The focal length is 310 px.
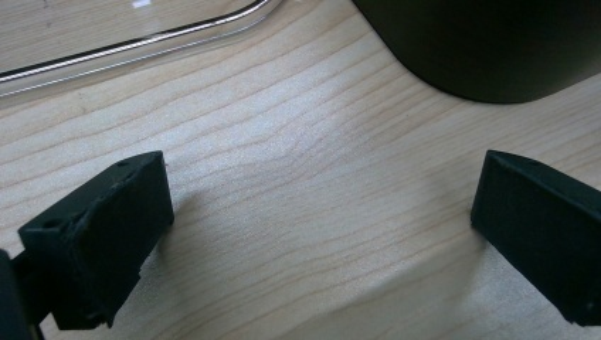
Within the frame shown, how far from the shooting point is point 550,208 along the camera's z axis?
0.063m

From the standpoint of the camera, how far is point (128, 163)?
7.4 centimetres

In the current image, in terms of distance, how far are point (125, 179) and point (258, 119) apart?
0.051m

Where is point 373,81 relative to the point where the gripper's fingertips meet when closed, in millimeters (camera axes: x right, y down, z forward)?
(17, -35, 3)

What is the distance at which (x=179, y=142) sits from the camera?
104 millimetres

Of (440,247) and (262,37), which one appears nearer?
(440,247)

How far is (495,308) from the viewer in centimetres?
8.7

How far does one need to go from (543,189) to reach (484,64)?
0.048m

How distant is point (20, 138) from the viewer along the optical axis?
4.06 inches

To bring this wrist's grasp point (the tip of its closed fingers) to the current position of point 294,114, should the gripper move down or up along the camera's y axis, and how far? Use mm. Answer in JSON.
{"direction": "up", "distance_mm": 22}

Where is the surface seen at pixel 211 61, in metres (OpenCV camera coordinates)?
(-0.034, -0.041, 0.116)

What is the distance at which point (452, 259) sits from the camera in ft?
0.300

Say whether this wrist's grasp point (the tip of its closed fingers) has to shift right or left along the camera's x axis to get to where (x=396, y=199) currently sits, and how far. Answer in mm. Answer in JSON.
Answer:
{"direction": "right", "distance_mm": 21}

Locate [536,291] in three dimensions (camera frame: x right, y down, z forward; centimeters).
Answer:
(6.9, 3.5, 8.9)

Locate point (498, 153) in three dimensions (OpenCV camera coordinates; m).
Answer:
(0.050, -0.004, 0.078)

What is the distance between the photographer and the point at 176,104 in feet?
0.358

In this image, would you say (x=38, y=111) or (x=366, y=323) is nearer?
(x=366, y=323)

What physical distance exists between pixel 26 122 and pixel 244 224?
85 mm

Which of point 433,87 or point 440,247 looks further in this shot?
point 433,87

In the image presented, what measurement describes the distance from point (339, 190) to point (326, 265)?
24 millimetres

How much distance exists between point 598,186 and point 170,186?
0.141 m

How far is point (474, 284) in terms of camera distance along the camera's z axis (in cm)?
8.9

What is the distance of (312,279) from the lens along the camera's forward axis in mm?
88

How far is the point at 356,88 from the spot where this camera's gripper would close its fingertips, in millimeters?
34

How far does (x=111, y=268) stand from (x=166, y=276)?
3.1cm
